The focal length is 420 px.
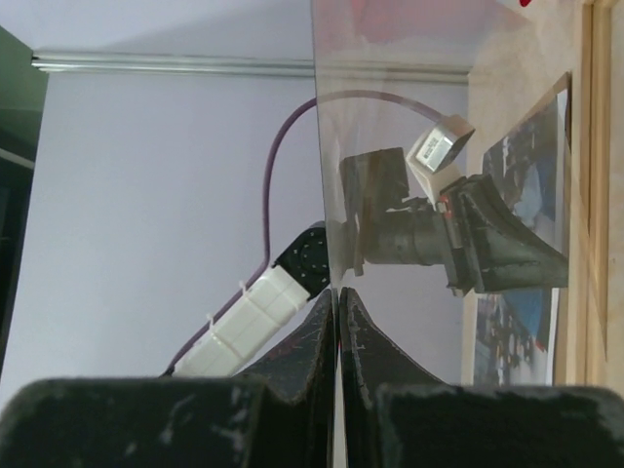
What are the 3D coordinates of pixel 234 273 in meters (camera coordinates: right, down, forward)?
(-0.158, 0.082, 0.892)

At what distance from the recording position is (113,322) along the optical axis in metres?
0.913

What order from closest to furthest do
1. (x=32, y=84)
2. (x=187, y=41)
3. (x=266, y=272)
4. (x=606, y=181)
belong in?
(x=606, y=181) < (x=266, y=272) < (x=187, y=41) < (x=32, y=84)

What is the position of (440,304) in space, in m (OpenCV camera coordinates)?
(0.256, 0.141, 0.817)

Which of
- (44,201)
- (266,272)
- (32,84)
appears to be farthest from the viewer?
(32,84)

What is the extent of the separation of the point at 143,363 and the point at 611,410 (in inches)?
38.23

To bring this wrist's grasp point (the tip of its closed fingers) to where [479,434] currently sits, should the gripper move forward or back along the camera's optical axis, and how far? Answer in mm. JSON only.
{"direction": "back", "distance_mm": 119}

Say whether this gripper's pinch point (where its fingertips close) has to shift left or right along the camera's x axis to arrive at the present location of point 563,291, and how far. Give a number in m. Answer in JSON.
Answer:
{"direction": "right", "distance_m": 0.214}

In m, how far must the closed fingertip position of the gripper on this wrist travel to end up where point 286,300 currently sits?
0.304

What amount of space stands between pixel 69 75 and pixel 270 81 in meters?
0.448

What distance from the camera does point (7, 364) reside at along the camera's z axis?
0.931 m

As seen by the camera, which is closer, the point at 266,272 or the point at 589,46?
the point at 589,46

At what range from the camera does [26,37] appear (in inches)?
36.66

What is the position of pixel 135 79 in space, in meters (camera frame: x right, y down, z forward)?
(-0.387, -0.340, 0.966)

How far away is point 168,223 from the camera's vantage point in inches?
36.30

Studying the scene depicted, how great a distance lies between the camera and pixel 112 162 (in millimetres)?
951

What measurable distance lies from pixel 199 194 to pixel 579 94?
74.6 cm

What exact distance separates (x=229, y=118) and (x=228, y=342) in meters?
0.601

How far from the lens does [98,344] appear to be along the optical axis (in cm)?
91.1

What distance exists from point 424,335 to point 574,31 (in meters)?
0.597

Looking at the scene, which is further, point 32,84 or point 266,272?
point 32,84

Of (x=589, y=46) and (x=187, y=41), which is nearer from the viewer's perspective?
(x=589, y=46)

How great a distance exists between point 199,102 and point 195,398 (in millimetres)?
987

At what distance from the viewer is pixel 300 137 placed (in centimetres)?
91.1

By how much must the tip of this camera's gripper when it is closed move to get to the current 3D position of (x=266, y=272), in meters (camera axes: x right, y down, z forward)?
(-0.057, 0.019, 0.299)

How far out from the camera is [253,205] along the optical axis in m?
0.904

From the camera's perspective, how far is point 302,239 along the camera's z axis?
43.7cm
